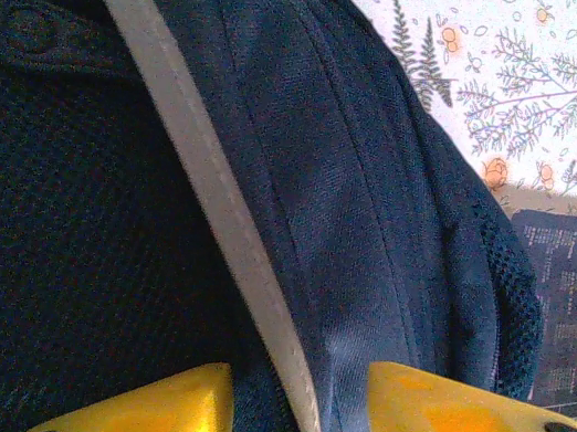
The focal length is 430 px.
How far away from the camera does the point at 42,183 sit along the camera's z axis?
0.075 m

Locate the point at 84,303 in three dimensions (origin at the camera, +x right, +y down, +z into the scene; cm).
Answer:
(-3.7, 1.6, 7.7)

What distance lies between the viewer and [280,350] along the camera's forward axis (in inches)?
3.10

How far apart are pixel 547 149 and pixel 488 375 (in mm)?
175

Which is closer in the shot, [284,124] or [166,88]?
[166,88]

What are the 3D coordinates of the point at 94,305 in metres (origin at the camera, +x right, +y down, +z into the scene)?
(-0.035, 0.016, 0.078)

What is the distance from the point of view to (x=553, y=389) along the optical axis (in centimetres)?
26.2

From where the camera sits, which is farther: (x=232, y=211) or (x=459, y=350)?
(x=459, y=350)

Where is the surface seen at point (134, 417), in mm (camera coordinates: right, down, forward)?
(-25, 33, 69)

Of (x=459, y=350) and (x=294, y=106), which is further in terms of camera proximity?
(x=459, y=350)

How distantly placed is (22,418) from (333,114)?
9.3 cm

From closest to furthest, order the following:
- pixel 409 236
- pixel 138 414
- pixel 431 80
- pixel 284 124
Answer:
pixel 138 414, pixel 284 124, pixel 409 236, pixel 431 80

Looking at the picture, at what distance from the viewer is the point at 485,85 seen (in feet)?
0.816

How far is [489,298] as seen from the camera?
0.158 m

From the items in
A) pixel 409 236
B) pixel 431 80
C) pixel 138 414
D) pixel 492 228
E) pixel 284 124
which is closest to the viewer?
pixel 138 414

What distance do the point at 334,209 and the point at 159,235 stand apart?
0.152 feet

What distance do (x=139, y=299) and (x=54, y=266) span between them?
0.052ft

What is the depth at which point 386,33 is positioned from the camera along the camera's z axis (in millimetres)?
221

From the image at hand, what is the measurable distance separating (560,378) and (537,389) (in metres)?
0.021

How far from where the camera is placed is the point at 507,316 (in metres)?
0.174

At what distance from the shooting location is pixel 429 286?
0.148 meters

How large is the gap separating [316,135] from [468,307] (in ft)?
0.298

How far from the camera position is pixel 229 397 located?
0.284 feet
